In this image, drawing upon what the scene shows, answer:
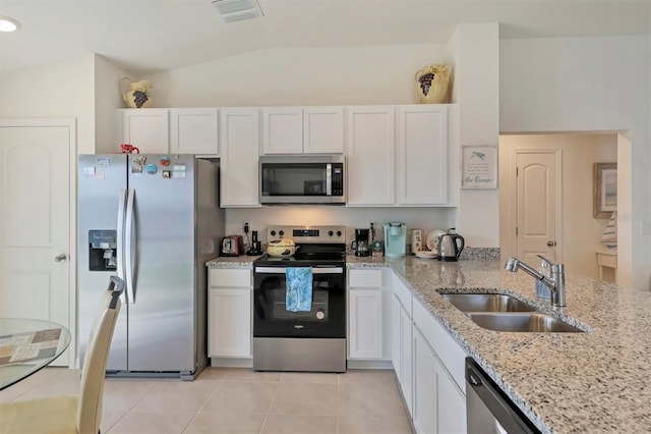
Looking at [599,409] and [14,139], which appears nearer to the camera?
[599,409]

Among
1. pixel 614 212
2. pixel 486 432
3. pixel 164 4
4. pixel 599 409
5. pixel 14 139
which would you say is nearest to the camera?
pixel 599 409

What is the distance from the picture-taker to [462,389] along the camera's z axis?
1188mm

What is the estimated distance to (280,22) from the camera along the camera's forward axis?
287cm

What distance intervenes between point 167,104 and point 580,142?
4.87 meters

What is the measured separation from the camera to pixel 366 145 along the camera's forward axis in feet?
9.93

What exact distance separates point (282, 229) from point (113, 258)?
141 cm

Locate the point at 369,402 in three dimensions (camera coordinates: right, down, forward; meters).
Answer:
(0.30, 1.27, 2.36)

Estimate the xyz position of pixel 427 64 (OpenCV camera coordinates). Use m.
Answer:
(0.98, -1.46, 3.29)

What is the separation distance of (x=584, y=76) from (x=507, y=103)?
720mm

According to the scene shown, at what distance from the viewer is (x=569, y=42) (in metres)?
3.08

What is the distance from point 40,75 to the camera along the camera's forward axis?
115 inches

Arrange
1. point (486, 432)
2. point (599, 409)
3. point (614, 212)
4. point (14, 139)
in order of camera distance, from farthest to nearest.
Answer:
point (614, 212)
point (14, 139)
point (486, 432)
point (599, 409)

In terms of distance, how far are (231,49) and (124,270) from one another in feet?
7.14

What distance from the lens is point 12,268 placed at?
9.55 feet

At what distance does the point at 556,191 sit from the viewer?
14.3 ft

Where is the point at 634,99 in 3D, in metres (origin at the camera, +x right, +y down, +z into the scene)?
(2.76, -1.05, 3.08)

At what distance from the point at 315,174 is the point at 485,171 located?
1.43 metres

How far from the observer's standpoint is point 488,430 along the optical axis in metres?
0.94

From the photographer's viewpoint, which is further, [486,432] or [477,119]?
[477,119]

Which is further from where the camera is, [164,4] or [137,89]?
[137,89]

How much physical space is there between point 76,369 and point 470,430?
10.4ft

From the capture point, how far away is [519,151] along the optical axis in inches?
172
